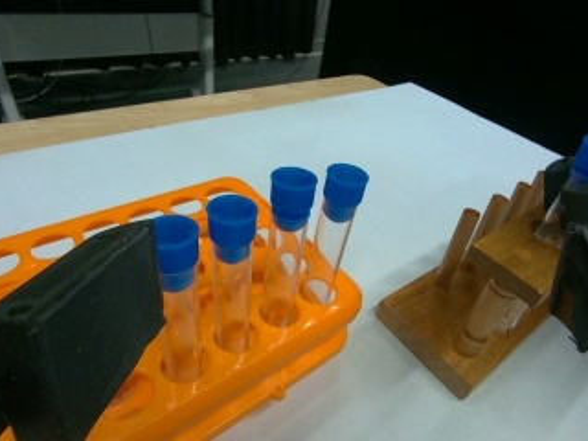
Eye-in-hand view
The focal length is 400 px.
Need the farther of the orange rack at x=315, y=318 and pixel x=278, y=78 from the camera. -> pixel x=278, y=78
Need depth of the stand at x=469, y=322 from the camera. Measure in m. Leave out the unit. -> 0.202
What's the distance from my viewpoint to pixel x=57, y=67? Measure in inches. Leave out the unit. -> 74.2
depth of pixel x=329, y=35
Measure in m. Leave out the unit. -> 1.521
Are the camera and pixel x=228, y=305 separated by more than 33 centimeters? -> no
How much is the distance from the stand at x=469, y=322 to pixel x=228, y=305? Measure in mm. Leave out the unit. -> 129
